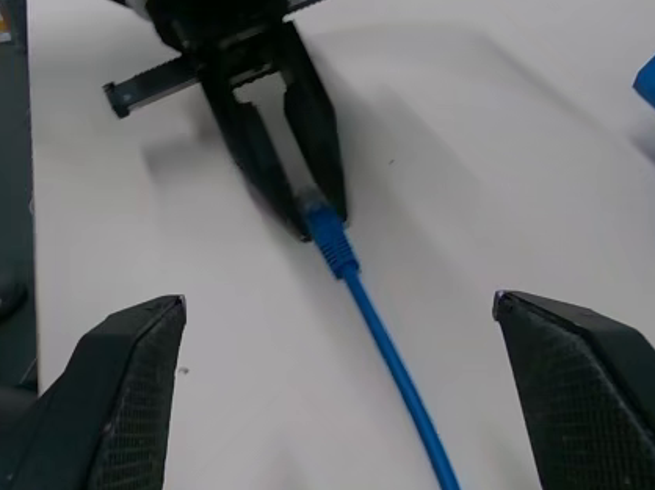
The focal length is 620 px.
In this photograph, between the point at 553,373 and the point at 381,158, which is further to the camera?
the point at 381,158

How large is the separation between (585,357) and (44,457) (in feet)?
0.206

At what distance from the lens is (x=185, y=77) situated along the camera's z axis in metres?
0.230

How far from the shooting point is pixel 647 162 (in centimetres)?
24.6

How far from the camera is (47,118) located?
10.90 inches

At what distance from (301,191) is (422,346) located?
7.8 centimetres

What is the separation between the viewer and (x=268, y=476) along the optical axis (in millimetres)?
175

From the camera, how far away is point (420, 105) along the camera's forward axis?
27.1cm

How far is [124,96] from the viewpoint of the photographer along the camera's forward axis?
235 millimetres

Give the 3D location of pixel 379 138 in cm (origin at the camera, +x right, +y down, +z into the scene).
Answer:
(2.1, -4.4, 25.8)

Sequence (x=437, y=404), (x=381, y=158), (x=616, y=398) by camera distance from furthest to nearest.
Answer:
(x=381, y=158), (x=437, y=404), (x=616, y=398)

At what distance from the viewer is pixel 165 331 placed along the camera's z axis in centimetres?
8.9

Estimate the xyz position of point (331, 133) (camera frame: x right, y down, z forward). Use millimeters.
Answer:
(1, -41, 230)

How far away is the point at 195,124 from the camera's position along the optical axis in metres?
0.269

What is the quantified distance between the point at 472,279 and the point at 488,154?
6.2cm

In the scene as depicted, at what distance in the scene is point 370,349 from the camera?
19.9 cm

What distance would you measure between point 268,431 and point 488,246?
10.0 centimetres

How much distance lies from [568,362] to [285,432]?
11.8 centimetres

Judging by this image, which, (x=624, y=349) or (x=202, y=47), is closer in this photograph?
(x=624, y=349)

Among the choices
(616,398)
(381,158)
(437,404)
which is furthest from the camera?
(381,158)

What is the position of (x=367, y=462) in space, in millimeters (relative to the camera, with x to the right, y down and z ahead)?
(11, 63, 177)

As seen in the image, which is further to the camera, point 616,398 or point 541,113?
point 541,113

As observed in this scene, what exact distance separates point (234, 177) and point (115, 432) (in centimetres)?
19.0
